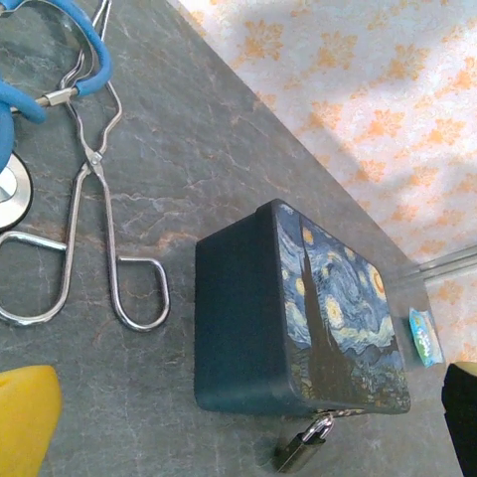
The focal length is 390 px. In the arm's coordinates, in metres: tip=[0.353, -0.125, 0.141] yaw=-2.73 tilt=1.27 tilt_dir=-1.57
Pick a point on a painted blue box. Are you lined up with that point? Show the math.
Painted blue box: at (258, 318)
Spot straight below the gripper: (6, 438)
Offset right in the picture ≈ 0.094 m
Offset up in the picture ≈ 0.069 m
Picture right, in the arm's axes = (cos(yaw), sin(yaw)) = (cos(-2.73), sin(-2.73)) = (-0.916, -0.400)
Picture up, in the arm's axes = (-sin(yaw), cos(yaw)) = (0.400, -0.916)
Move = offset right * picture right + offset up * picture up = 0.094 * (-0.916, -0.400) + 0.069 * (0.400, -0.916) = (-0.059, -0.101) m
Goal = tip + move = (0.353, -0.125) + (-0.059, -0.101) = (0.294, -0.226) m
Length of the move = sqrt((-0.059)^2 + (-0.101)^2) = 0.117 m
Lined up (within 0.02 m)? 0.117 >= 0.02, so no
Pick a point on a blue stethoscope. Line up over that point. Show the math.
Blue stethoscope: at (0, 128)
Spot straight below the gripper: (6, 438)
Offset right in the picture ≈ -0.058 m
Offset up in the picture ≈ 0.118 m
Picture right, in the arm's axes = (cos(yaw), sin(yaw)) = (cos(-2.73), sin(-2.73)) = (-0.916, -0.400)
Picture up, in the arm's axes = (-sin(yaw), cos(yaw)) = (0.400, -0.916)
Move = offset right * picture right + offset up * picture up = -0.058 * (-0.916, -0.400) + 0.118 * (0.400, -0.916) = (0.100, -0.085) m
Goal = tip + move = (0.353, -0.125) + (0.100, -0.085) = (0.453, -0.210) m
Length of the move = sqrt(0.100^2 + (-0.085)^2) = 0.131 m
Already lined up (within 0.02 m)? 0.131 >= 0.02, so no
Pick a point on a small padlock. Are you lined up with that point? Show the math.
Small padlock: at (306, 444)
Spot straight below the gripper: (6, 438)
Offset right in the picture ≈ 0.182 m
Offset up in the picture ≈ 0.013 m
Picture right, in the arm's axes = (cos(yaw), sin(yaw)) = (cos(-2.73), sin(-2.73)) = (-0.916, -0.400)
Picture up, in the arm's axes = (-sin(yaw), cos(yaw)) = (0.400, -0.916)
Move = offset right * picture right + offset up * picture up = 0.182 * (-0.916, -0.400) + 0.013 * (0.400, -0.916) = (-0.162, -0.085) m
Goal = tip + move = (0.353, -0.125) + (-0.162, -0.085) = (0.191, -0.210) m
Length of the move = sqrt((-0.162)^2 + (-0.085)^2) = 0.183 m
Lined up (within 0.02 m)? 0.183 >= 0.02, so no
